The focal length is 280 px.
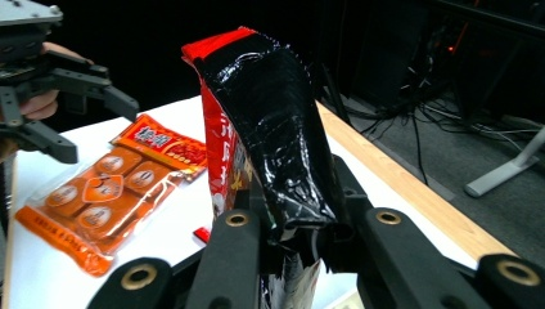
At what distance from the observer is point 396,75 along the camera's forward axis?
1.530 meters

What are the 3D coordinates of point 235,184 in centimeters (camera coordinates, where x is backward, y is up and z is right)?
(-14.1, -1.5, -1.8)

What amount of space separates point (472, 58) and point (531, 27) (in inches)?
38.67

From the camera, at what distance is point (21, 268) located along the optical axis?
342 millimetres

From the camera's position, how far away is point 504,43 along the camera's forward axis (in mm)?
1254

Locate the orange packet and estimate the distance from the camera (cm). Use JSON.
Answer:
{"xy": [102, 198], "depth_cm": 39.3}

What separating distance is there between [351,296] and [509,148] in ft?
5.809

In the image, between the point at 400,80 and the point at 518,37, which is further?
the point at 400,80

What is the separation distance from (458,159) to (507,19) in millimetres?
847

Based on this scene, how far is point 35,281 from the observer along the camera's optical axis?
330 mm

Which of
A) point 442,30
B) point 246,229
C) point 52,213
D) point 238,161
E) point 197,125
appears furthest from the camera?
point 442,30

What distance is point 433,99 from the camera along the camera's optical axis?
188.3cm

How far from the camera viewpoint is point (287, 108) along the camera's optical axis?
8.3 centimetres

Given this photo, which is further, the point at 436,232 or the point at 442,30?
the point at 442,30

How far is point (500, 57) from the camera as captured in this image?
1.261 m

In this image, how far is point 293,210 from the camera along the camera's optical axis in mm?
68

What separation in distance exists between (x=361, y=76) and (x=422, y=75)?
38.6 cm

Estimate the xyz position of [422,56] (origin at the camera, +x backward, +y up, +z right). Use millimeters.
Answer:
(-1621, 575, 876)
